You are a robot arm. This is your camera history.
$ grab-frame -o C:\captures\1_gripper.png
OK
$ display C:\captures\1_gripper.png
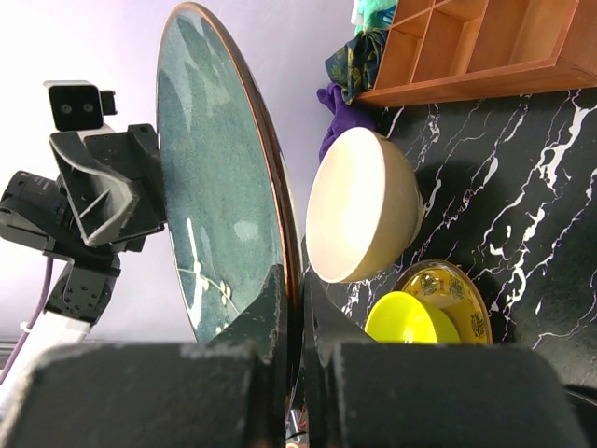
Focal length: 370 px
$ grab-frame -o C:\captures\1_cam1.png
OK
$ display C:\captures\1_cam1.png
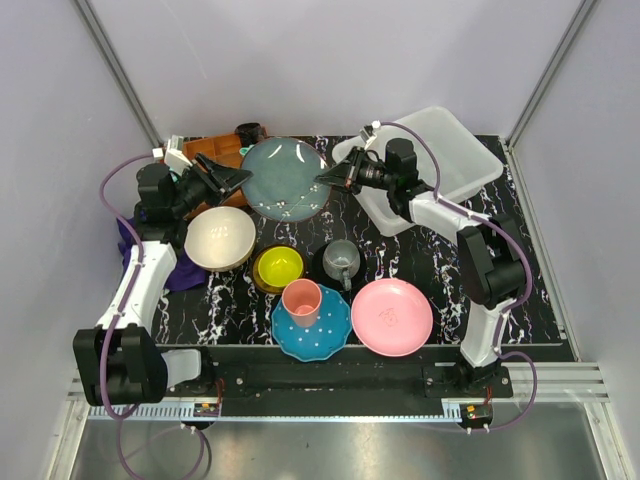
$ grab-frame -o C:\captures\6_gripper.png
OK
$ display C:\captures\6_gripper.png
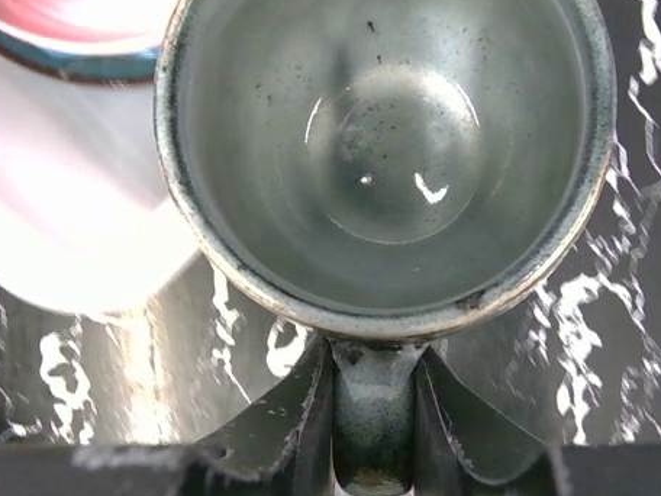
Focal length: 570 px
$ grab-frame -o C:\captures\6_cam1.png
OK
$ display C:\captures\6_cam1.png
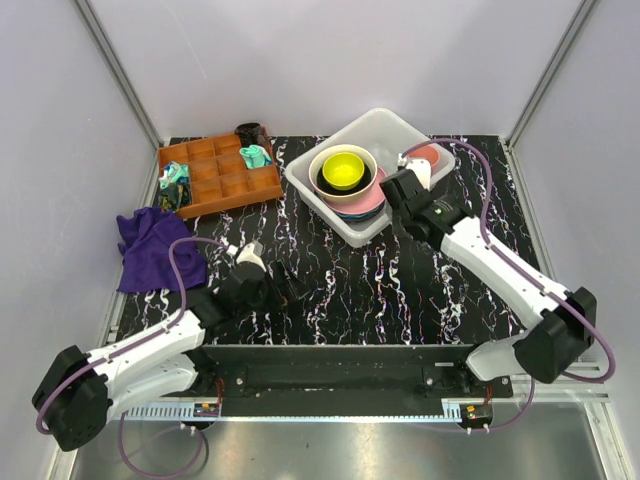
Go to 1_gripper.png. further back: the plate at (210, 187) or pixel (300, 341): plate at (210, 187)
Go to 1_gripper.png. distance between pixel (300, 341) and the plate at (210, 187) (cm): 14.6
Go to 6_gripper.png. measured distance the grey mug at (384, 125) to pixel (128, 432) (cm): 27.9
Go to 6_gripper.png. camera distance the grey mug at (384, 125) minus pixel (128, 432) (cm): -20.3
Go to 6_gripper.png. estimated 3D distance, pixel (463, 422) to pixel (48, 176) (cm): 23.9
